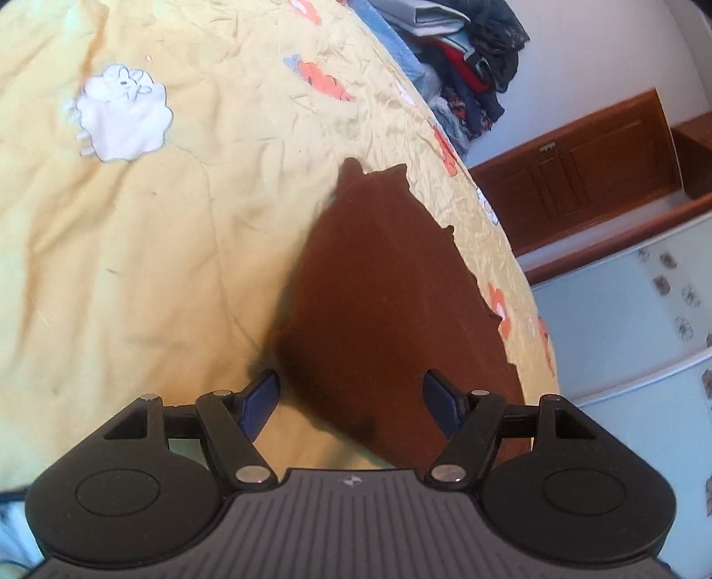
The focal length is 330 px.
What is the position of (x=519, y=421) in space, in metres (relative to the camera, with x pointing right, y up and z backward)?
(0.052, -0.037, -0.088)

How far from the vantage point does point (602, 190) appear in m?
2.140

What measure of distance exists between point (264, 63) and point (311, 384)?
0.267 meters

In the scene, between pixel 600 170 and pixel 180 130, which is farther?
pixel 600 170

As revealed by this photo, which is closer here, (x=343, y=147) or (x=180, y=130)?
(x=180, y=130)

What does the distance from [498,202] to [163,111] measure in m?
2.837

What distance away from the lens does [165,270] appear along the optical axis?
0.134m

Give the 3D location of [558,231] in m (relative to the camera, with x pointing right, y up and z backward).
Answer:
(1.859, 0.610, -2.546)

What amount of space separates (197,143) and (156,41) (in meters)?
0.098

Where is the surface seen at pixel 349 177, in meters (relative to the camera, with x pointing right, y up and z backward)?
(0.000, 0.103, -0.273)

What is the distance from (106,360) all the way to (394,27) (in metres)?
2.010

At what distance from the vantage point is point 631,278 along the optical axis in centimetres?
116.1

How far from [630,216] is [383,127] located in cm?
299.1

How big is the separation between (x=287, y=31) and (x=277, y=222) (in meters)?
0.272

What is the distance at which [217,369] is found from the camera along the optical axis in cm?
14.0

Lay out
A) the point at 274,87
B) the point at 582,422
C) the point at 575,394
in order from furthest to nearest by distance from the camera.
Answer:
the point at 575,394
the point at 274,87
the point at 582,422

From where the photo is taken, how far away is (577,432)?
7.3cm

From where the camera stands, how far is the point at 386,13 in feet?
4.376

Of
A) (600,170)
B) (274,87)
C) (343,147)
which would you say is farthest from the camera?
(600,170)

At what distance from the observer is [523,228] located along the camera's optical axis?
262.9cm

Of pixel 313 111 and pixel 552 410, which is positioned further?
pixel 313 111

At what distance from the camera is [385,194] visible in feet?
0.938

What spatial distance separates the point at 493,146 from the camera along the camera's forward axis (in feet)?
7.427
